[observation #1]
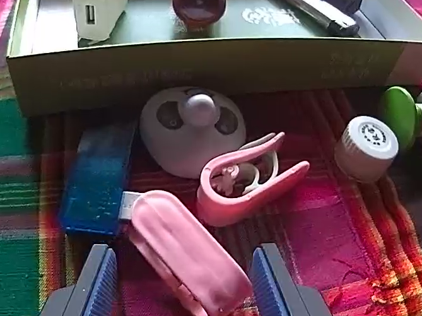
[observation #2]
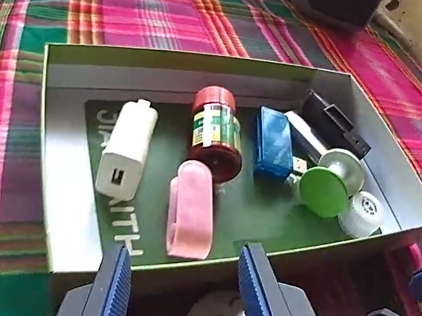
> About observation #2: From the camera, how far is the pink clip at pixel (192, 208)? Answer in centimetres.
18.1 cm
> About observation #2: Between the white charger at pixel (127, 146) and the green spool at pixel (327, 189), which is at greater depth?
the green spool
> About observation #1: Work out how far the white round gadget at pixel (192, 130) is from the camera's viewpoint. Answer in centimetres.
15.4 cm
